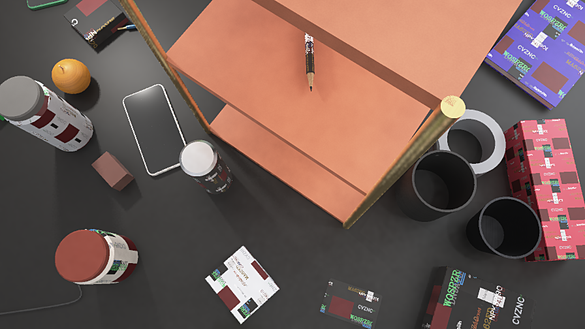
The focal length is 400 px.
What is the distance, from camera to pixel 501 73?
2.388 ft

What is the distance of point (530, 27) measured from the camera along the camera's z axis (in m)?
0.74

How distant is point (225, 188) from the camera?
666 mm

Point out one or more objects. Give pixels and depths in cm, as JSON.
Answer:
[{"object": "jar", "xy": [44, 113], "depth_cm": 58.2}, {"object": "can", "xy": [205, 166], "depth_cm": 55.4}, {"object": "box", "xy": [242, 284], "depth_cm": 61.4}]

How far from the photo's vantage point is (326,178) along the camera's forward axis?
0.67 meters

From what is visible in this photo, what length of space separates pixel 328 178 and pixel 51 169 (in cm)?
47.7

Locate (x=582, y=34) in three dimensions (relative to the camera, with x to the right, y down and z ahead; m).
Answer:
(0.524, -0.234, 0.730)

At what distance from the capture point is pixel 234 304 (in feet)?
1.99

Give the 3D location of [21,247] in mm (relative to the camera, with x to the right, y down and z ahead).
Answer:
(-444, 137, 663)

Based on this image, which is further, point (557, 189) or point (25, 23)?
point (25, 23)

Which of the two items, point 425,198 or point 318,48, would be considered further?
point 425,198

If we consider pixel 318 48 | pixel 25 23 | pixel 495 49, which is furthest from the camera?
pixel 25 23

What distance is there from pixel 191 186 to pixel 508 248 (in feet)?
1.69

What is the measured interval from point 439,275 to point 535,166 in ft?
0.72

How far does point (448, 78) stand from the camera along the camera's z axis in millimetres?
201

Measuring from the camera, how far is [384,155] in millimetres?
435

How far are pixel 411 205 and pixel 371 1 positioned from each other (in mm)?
444

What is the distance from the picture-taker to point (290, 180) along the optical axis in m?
0.67
